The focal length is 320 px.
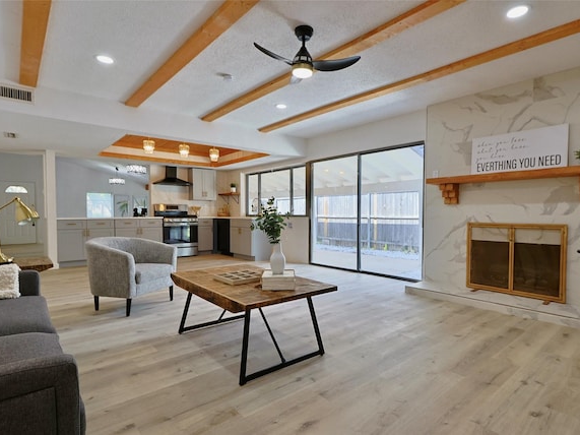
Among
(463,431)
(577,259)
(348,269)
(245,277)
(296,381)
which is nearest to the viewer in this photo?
(463,431)

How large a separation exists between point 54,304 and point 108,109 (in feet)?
7.88

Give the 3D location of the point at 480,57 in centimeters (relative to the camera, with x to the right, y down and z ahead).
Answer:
(172, -144, 281)

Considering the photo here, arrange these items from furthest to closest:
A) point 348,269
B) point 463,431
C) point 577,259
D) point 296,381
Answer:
point 348,269, point 577,259, point 296,381, point 463,431

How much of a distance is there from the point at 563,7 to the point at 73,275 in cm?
685

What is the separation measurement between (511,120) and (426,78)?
116 centimetres

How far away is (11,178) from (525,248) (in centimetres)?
1181

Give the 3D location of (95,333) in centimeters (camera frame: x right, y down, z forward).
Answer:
(-172, 103, 293)

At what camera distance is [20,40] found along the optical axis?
270cm

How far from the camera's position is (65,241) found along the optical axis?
620cm

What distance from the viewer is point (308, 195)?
649cm

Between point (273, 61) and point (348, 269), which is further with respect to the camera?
point (348, 269)

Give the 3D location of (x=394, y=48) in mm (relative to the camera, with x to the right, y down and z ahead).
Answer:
(914, -1472, 2753)

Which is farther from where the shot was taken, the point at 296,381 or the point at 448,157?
the point at 448,157

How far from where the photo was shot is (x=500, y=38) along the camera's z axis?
2525mm

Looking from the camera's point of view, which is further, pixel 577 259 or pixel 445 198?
pixel 445 198

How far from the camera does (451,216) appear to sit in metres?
4.07

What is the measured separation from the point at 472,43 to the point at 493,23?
0.92ft

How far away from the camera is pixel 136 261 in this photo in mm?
3993

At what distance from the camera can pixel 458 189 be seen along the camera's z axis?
396 cm

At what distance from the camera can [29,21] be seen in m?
2.33

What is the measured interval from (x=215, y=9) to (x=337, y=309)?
296 centimetres

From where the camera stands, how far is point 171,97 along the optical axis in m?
3.96
